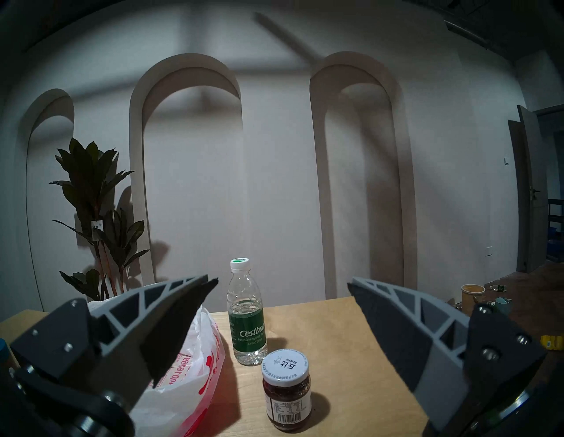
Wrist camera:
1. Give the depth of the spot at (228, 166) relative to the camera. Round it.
Roughly 163 centimeters
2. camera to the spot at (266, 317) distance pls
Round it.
Roughly 52 centimeters
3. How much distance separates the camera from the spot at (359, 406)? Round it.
Roughly 25 centimeters
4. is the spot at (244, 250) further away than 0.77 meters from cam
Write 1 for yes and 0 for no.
1
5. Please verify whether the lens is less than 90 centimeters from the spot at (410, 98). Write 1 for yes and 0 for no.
0
